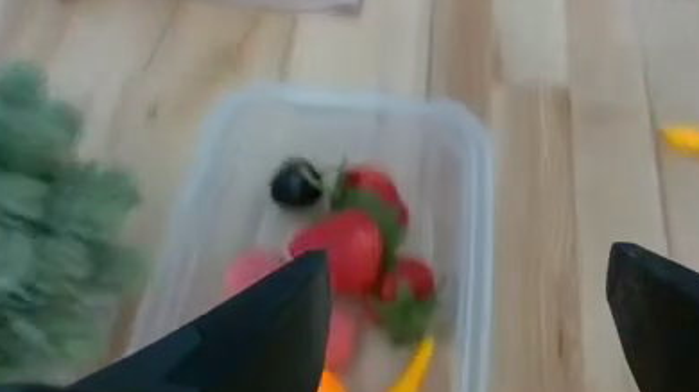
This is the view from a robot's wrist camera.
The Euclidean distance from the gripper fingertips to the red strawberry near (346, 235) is 125 mm.
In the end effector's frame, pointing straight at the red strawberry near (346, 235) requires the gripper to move down.
